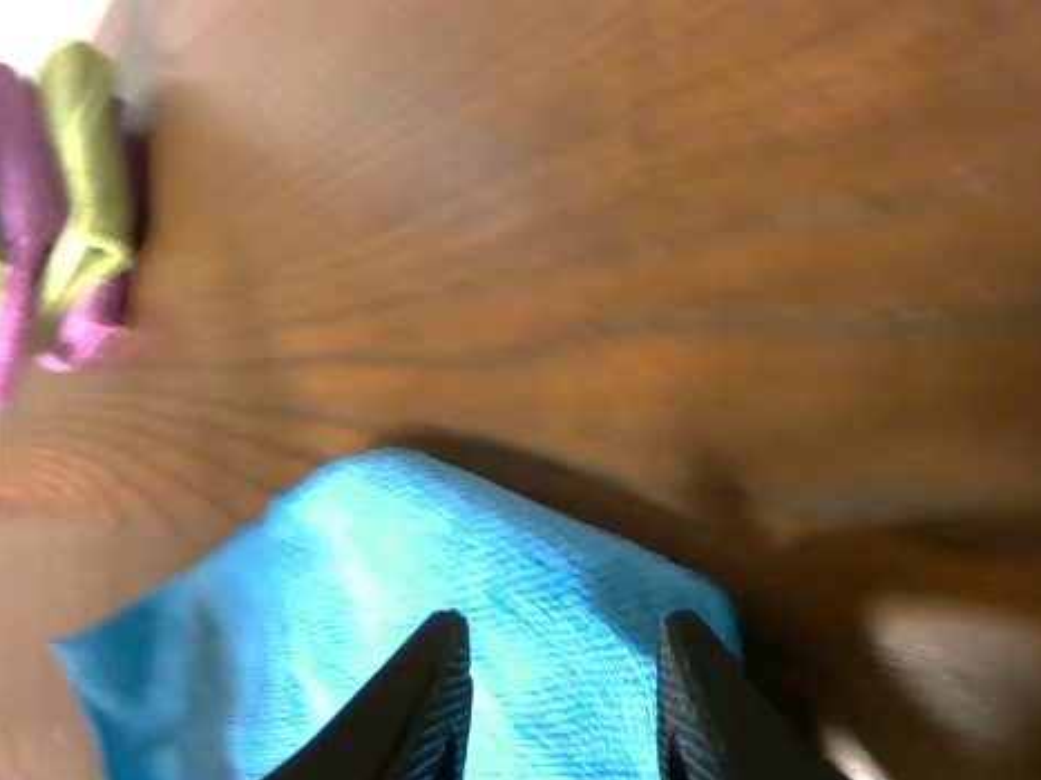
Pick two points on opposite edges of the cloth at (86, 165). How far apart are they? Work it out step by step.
Physical size ~ 13.4 cm
Edges: (86, 43), (88, 293)
Size in the image = sqrt((88 - 86)**2 + (293 - 43)**2) = 250 px
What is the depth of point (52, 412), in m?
0.53
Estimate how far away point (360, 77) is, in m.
0.20
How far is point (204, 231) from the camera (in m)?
0.30
